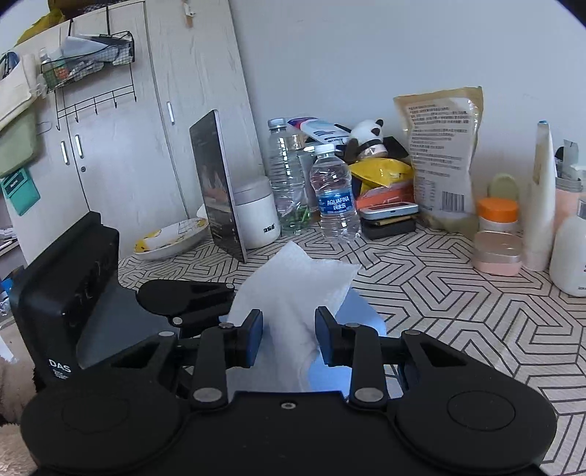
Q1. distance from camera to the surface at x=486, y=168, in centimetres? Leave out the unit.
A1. 35.7

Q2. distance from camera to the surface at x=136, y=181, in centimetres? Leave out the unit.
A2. 74.8

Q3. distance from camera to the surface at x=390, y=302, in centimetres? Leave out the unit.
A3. 25.4

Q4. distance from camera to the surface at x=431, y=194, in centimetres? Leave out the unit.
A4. 37.2

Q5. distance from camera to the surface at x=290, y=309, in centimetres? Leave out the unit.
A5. 13.8

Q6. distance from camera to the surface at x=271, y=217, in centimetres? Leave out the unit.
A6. 44.7

